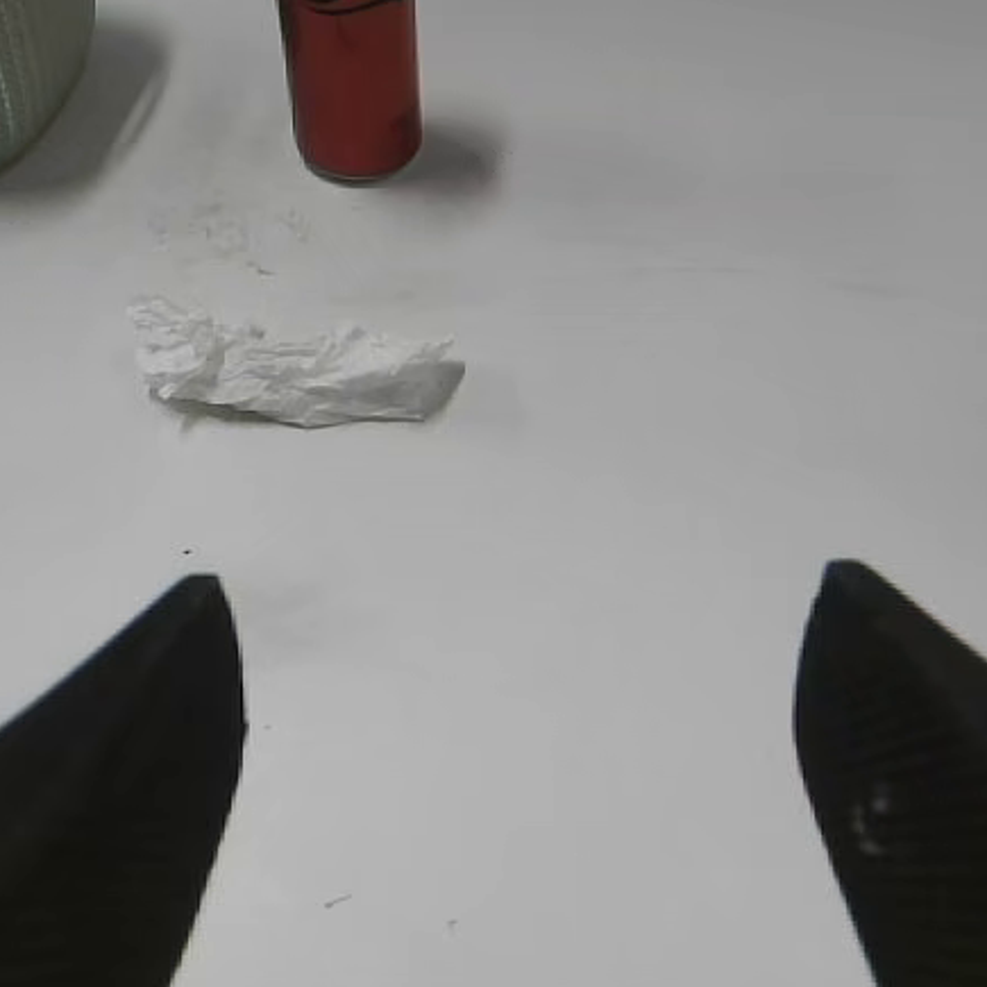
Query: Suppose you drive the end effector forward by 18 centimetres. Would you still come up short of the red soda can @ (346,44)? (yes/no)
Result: Yes.
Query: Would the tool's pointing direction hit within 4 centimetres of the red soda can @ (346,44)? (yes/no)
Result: No.
